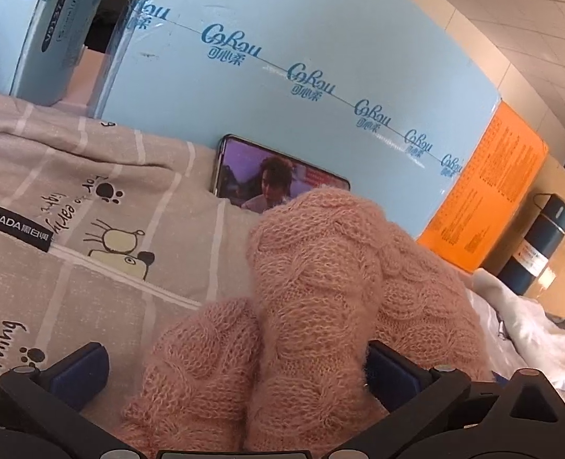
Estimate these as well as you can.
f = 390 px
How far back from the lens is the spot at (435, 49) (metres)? 0.390
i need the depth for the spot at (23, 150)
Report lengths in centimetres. 21.2
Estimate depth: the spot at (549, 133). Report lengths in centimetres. 481.9
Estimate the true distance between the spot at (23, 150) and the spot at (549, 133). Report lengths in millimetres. 6453
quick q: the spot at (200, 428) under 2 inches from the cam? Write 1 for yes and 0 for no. 0
